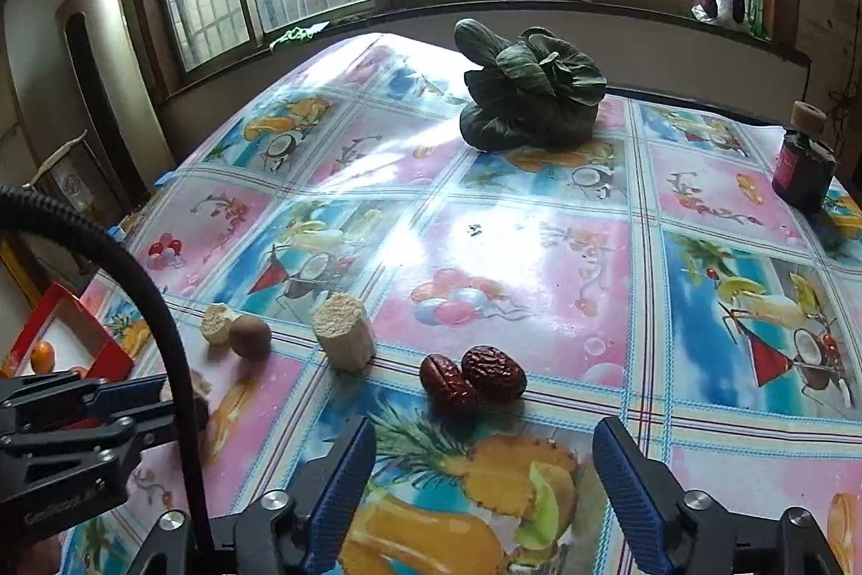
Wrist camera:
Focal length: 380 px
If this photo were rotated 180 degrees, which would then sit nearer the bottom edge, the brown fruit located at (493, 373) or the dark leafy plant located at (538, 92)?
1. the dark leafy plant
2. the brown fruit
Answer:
1
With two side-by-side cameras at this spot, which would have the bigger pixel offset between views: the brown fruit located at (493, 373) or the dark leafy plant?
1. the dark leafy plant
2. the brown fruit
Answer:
2
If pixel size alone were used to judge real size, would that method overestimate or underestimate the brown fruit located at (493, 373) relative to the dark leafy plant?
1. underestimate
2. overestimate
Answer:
2
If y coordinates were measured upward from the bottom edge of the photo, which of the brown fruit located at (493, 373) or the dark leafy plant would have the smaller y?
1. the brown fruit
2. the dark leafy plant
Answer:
1
